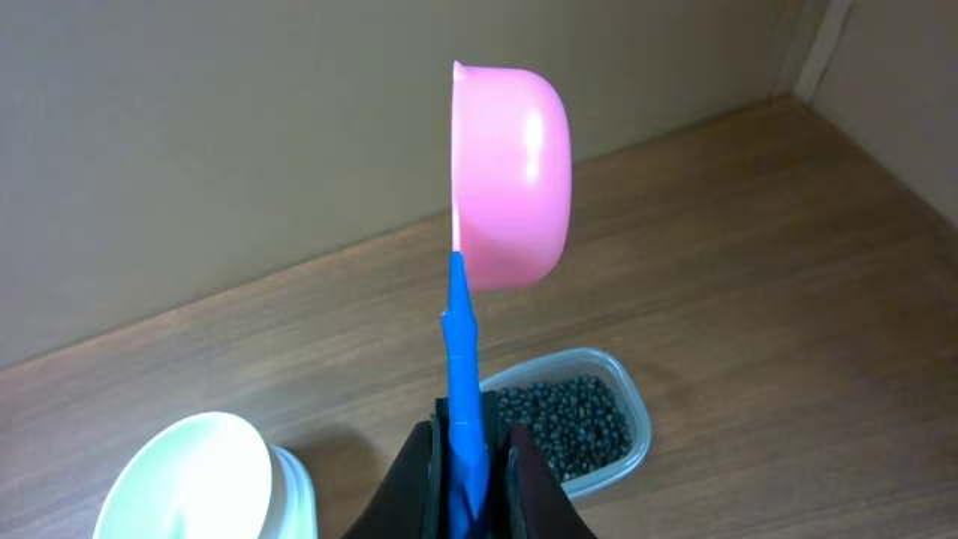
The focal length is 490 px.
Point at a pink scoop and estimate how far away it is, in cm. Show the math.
Position in the image: (511, 128)
Edges: (511, 69), (511, 286)
Size in pixels = 286 − 69 = 217 px
Actual size ≈ 6.6 cm
Depth = focal length × actual size / size in pixels = 490 × 6.6 / 217 = 14.9 cm
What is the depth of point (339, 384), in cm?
57.1
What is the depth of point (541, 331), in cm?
55.5
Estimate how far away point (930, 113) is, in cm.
51.7
